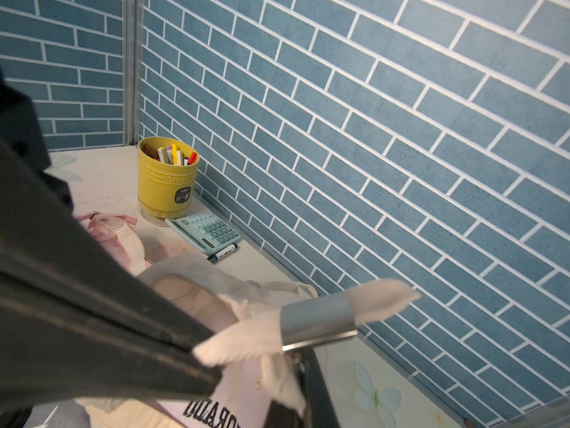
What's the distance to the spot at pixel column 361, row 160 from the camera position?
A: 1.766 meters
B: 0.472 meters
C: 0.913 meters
B

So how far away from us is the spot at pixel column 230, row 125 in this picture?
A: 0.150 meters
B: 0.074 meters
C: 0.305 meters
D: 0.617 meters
D

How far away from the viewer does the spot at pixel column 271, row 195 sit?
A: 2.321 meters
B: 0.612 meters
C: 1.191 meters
B

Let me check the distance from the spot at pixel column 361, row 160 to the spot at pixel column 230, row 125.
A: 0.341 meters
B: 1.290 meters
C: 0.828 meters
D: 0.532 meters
A

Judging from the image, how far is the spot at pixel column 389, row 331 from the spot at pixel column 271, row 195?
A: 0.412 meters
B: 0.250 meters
A

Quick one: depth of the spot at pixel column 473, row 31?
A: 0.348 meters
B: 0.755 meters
A

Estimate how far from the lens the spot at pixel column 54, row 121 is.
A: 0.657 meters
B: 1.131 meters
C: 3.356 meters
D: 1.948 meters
A

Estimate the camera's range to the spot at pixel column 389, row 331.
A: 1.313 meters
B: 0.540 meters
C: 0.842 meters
B

